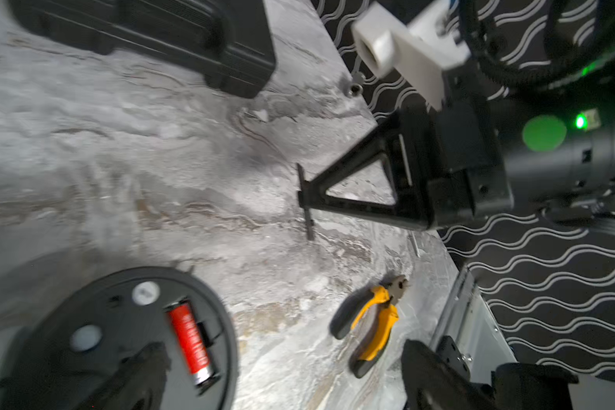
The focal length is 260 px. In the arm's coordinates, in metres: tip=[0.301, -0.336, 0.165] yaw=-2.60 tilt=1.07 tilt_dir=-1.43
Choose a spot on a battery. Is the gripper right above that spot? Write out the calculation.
Battery: pixel (192, 338)
Going straight down, the gripper lands at: (197, 356)
Gap right in the picture ≈ -0.005 m
Gap up in the picture ≈ 0.010 m
Picture right, in the arm's axes = (cos(yaw), sin(yaw)) = (cos(-2.60), sin(-2.60)) = (-0.857, -0.516)
Picture up, in the arm's axes = (-sin(yaw), cos(yaw)) = (0.516, -0.857)
Move = gap right · picture right + gap up · picture up = -0.005 · (-0.857, -0.516) + 0.010 · (0.516, -0.857) = (0.009, -0.006) m
New position = tip + move = (0.301, -0.336) + (0.009, -0.006) = (0.310, -0.342) m
Distance to move = √(0.009² + (-0.006)²) = 0.011 m
Lined up (within 0.02 m)? 0.011 < 0.02, so yes
